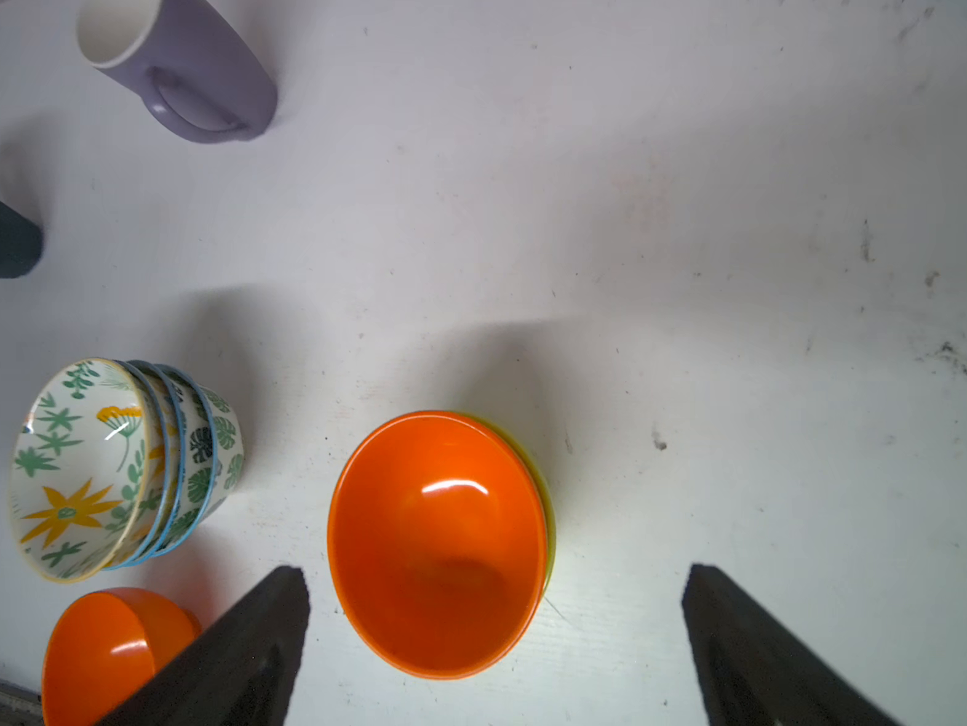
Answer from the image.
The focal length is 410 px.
Q1. Determine how far the end effector tips are from the white green-leaf bowl near (x=89, y=452). Report lengths in millimeters. A rough figure will do.
A1. 334 mm

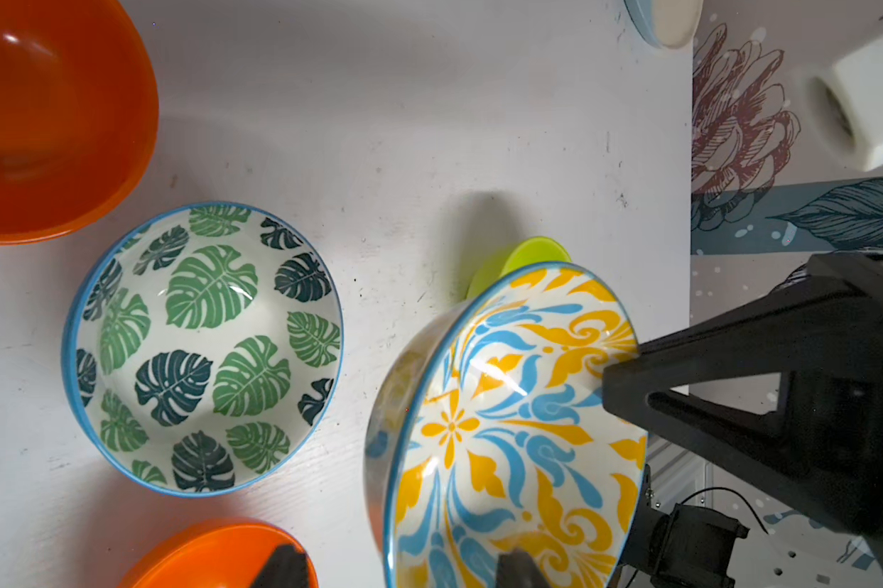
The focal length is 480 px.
Q2. Determine how far the end effector tips are from the floral yellow-flower bowl near (x=502, y=462). Report lengths in millimeters. A rough figure will do.
A2. 104 mm

